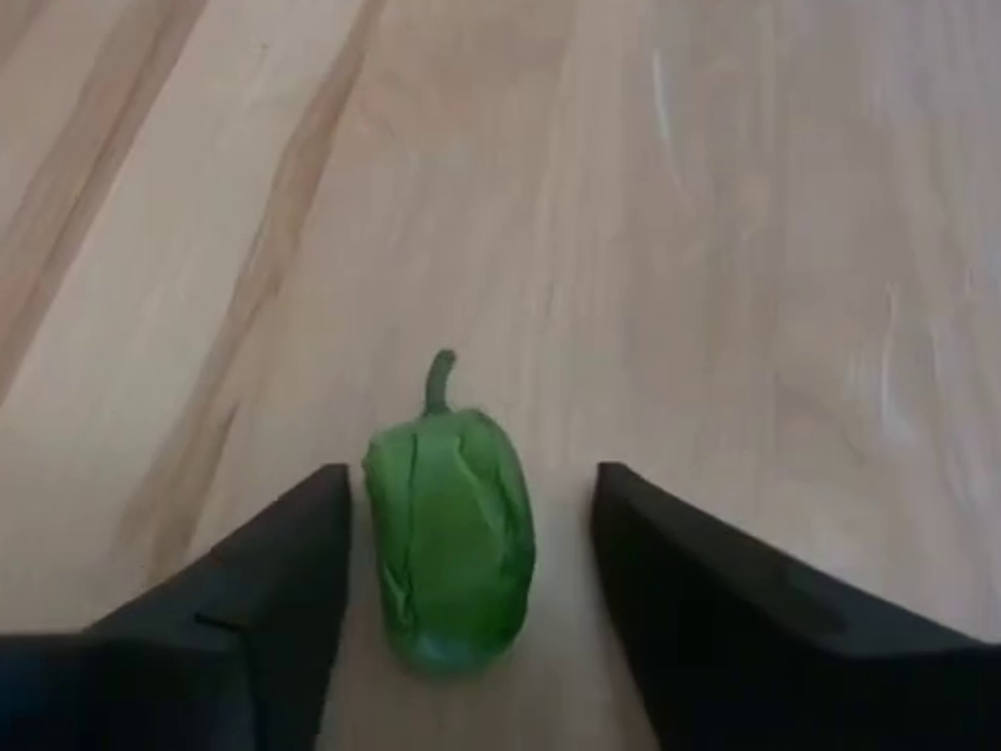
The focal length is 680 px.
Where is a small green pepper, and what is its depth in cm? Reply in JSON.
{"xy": [449, 537], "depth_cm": 9.3}
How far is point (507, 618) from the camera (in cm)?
9.3
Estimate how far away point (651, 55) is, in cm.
15.1
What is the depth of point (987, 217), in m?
0.12
